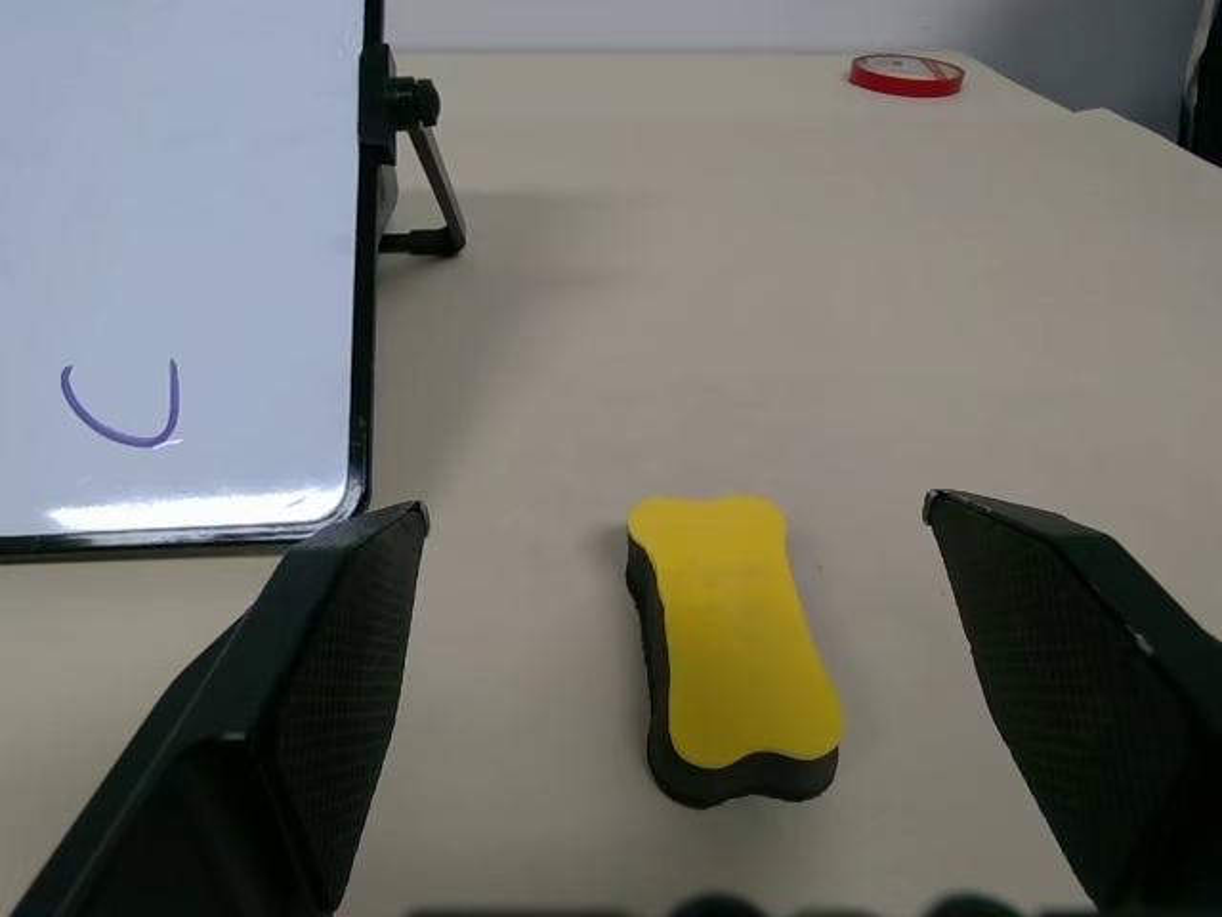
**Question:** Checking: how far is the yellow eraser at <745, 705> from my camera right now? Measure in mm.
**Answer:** about 149mm

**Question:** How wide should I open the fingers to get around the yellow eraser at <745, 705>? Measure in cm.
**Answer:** about 3.6cm

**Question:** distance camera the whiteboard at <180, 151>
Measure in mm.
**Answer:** about 217mm

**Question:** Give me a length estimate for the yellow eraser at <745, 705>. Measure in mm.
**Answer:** about 69mm

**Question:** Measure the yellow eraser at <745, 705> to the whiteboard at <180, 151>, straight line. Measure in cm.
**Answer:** about 21.6cm

